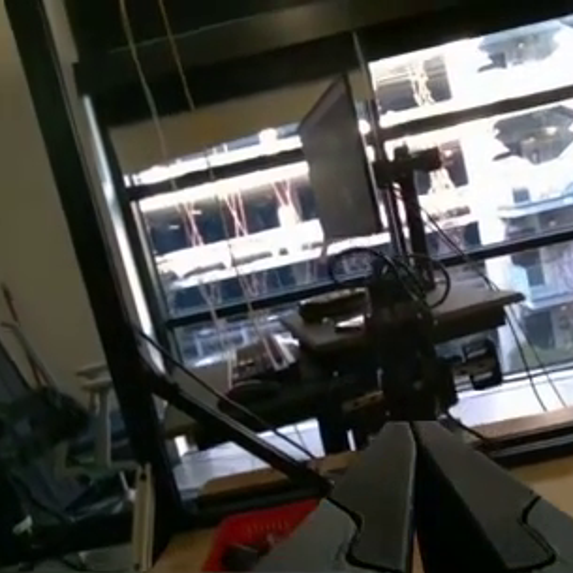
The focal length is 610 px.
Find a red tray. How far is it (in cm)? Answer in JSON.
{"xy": [250, 526], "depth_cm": 71.1}
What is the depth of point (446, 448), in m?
0.09
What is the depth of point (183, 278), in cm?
375.3
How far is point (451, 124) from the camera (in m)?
3.58
